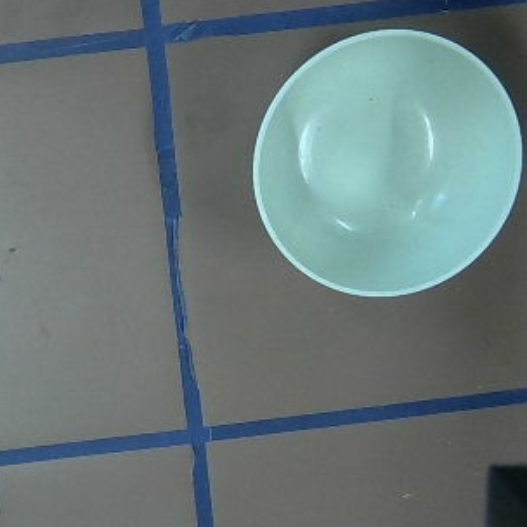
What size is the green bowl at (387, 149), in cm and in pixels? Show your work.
True size ≈ 13.5 cm
Edge pixels: (253, 162), (520, 162)
Size in pixels = 520 − 253 = 267 px
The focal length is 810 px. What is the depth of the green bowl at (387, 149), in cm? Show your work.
Distance from the camera = focal length × true size ÷ size in pixels = 810 × 13.5 ÷ 267 = 41.0 cm
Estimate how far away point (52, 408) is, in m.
0.48
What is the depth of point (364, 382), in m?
0.49
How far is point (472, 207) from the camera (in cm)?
42.9
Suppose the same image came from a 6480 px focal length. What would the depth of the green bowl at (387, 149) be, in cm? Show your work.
Distance from the camera = focal length × true size ÷ size in pixels = 6480 × 13.5 ÷ 267 = 327.6 cm
